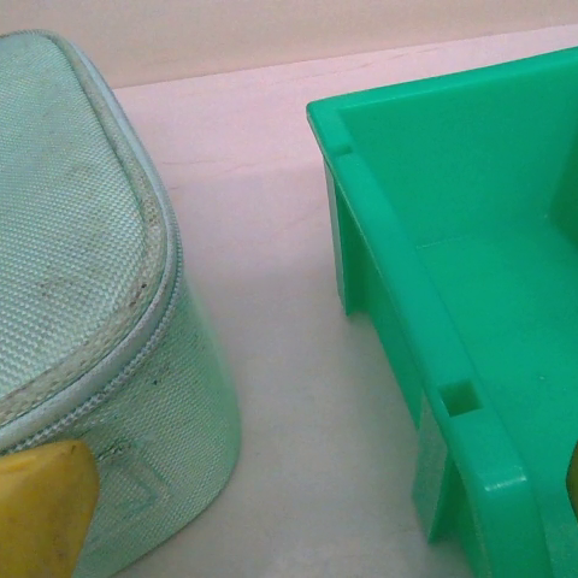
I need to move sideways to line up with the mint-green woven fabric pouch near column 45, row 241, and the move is 2.7in to the left.
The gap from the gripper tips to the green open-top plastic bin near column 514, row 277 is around 5.6in.
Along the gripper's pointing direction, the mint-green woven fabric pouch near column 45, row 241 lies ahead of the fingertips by 1.4in.
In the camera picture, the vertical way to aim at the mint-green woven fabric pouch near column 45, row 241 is up.
